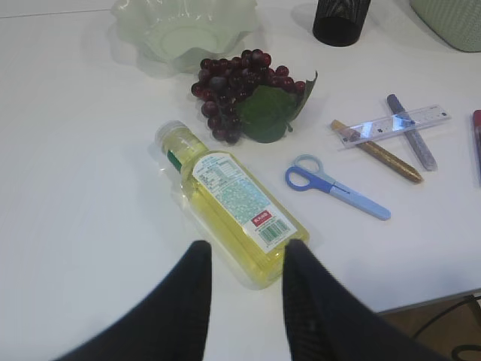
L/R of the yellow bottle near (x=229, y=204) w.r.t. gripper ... left
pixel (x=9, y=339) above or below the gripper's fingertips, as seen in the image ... below
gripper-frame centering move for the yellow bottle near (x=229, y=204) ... left 14 millimetres, down 80 millimetres
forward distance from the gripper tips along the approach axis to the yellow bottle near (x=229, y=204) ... 204 millimetres
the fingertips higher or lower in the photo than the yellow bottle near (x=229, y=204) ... lower
